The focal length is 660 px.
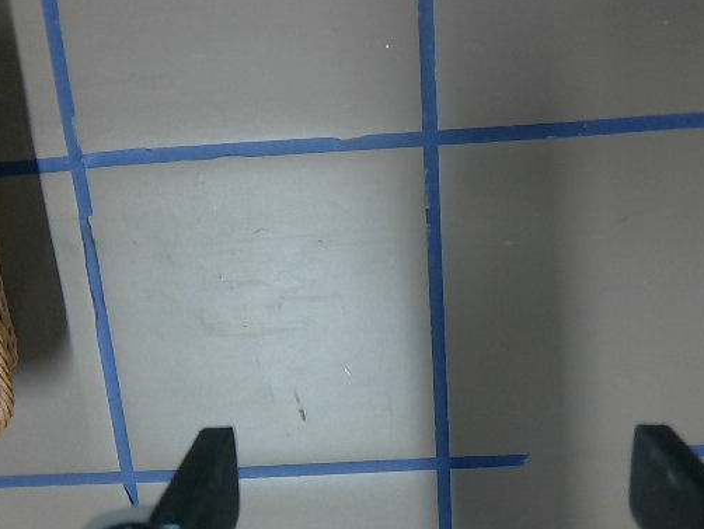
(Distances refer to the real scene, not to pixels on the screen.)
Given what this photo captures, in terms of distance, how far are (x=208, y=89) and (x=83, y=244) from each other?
141mm

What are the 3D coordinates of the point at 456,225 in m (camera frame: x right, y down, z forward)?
(0.071, -0.027, 0.446)

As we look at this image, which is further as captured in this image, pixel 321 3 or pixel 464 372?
pixel 464 372

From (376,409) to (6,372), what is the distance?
24.7 centimetres

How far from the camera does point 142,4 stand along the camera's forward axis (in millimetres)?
430

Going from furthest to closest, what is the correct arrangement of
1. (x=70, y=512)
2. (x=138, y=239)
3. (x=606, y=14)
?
(x=70, y=512), (x=138, y=239), (x=606, y=14)

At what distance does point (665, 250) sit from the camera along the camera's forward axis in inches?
17.28

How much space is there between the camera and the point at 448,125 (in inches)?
17.03

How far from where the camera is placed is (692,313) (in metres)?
0.45

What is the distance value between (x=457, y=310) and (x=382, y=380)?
0.248 ft

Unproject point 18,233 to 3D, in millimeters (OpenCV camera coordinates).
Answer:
(-232, -21, 470)

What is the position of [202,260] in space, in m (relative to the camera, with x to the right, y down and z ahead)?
(-0.104, -0.003, 0.465)

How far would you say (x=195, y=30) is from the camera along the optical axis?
431 mm

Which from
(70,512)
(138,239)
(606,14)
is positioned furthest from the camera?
(70,512)

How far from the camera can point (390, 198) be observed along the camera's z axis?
17.55 inches

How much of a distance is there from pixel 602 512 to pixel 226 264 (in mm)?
337

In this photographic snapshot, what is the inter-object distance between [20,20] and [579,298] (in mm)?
415

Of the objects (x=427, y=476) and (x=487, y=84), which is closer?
(x=487, y=84)

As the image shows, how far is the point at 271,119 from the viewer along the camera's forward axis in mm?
440

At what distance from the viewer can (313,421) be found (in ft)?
1.59

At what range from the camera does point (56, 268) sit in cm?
47.4

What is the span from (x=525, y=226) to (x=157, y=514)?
371 millimetres

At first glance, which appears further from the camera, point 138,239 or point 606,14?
point 138,239
